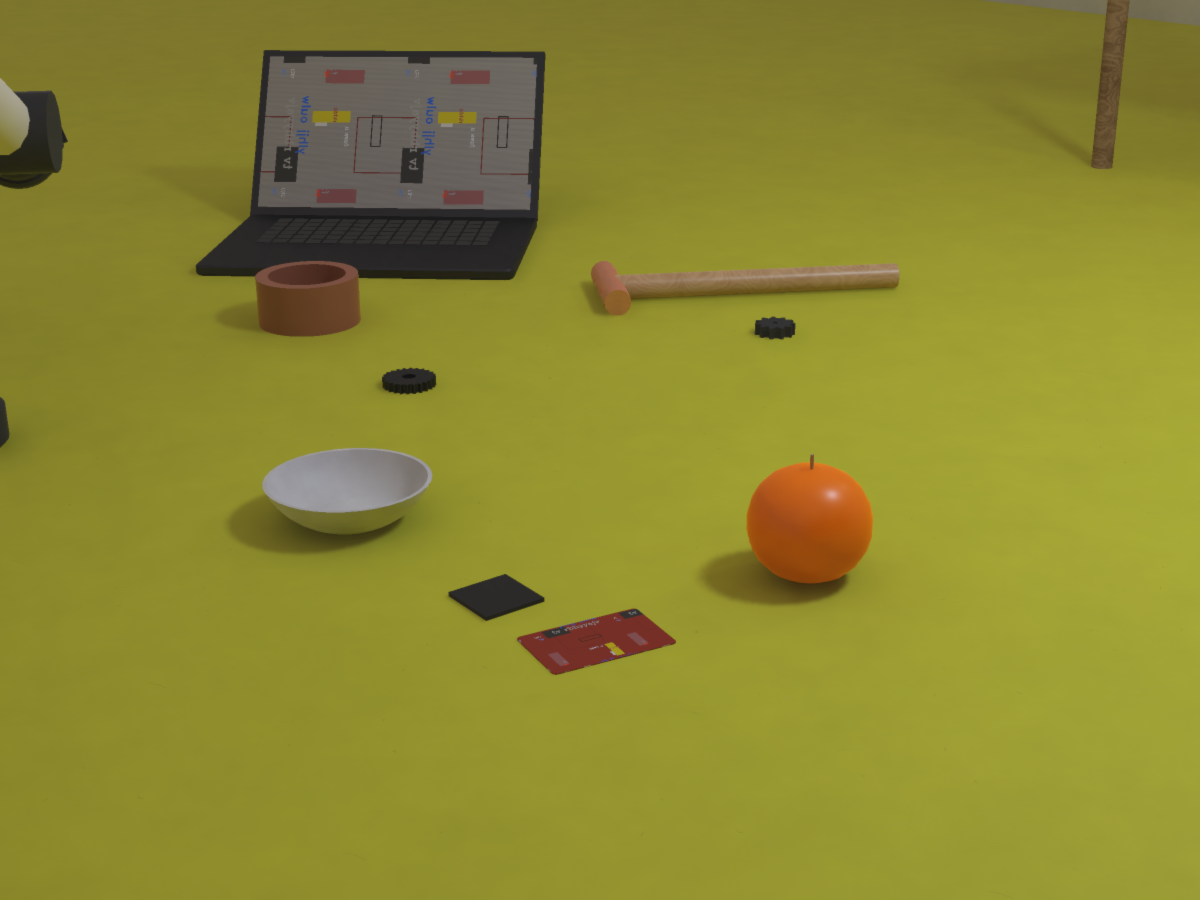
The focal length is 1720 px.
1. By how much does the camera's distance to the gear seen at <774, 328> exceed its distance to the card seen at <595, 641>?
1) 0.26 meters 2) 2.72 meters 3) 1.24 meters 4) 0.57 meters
4) 0.57 meters
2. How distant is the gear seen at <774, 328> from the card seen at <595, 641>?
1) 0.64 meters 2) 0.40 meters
1) 0.64 meters
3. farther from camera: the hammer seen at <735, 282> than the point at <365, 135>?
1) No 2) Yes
1) No
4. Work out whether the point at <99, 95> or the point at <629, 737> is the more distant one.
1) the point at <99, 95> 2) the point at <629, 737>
1) the point at <99, 95>
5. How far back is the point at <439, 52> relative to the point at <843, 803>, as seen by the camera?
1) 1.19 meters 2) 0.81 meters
1) 1.19 meters
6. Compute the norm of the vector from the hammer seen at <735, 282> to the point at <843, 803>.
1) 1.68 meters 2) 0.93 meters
2) 0.93 meters
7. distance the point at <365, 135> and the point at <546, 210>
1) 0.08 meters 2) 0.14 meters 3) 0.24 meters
3) 0.24 meters
